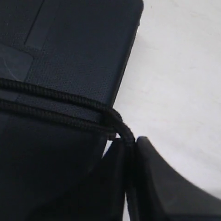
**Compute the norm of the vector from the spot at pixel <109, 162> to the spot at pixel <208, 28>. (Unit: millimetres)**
Close to 251 millimetres.

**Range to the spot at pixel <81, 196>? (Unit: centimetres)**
It's roughly 6.6 centimetres from the lens.

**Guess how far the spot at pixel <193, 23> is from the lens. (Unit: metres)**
0.269 metres or so.

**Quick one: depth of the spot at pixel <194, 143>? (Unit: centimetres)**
The depth is 25.1 centimetres.

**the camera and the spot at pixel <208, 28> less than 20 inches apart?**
yes

